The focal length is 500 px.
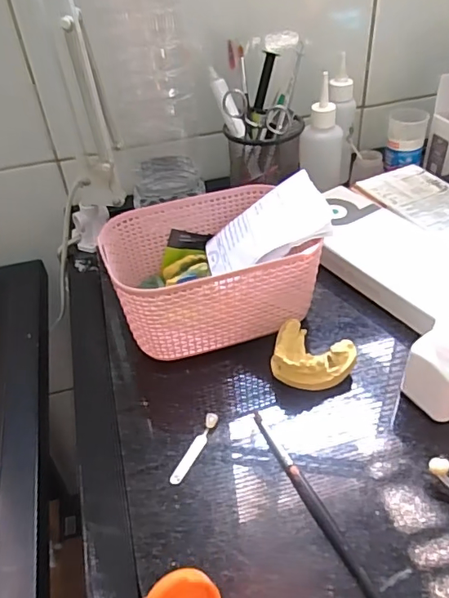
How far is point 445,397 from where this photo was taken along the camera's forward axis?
34.8 centimetres

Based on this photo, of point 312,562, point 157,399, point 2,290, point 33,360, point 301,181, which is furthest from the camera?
point 2,290

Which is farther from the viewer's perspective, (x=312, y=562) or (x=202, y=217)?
(x=202, y=217)

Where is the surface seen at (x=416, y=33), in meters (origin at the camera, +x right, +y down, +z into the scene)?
(0.248, -0.342, 0.654)

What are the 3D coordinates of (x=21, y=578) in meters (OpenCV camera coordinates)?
(-0.146, 0.201, 0.359)

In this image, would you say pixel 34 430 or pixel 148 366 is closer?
pixel 148 366

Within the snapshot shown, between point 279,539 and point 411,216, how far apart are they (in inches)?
14.59

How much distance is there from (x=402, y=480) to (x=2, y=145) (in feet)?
3.226

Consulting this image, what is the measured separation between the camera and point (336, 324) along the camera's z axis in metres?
0.436

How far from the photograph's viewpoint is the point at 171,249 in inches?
18.51

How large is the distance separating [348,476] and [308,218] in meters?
0.192

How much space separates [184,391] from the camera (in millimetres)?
395

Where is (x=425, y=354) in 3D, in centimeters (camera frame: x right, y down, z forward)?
(13.5, 3.8, 34.0)

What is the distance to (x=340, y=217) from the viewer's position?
0.520m

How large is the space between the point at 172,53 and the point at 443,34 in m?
0.394

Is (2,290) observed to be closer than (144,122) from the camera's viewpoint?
No

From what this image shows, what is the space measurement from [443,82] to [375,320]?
0.358 metres

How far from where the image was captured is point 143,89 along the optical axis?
1.690 feet

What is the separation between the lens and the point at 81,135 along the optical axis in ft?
1.658

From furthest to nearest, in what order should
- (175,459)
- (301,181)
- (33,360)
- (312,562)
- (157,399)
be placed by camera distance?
(33,360) → (301,181) → (157,399) → (175,459) → (312,562)

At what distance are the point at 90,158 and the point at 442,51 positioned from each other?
1.614ft

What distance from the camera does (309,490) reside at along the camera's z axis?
1.031 ft

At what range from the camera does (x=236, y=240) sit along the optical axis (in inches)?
16.94
